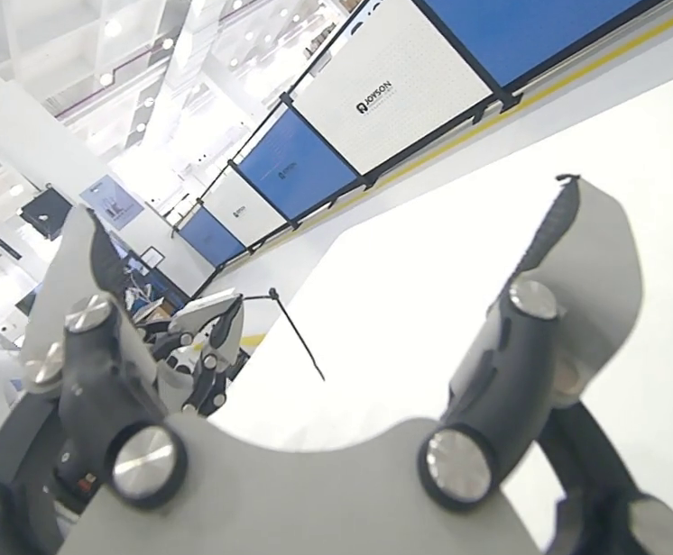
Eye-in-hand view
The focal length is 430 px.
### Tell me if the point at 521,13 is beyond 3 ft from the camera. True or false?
True

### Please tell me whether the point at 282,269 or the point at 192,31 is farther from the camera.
The point at 192,31

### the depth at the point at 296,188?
12.7 ft

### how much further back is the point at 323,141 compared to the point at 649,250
9.8 ft

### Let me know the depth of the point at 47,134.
16.1 ft

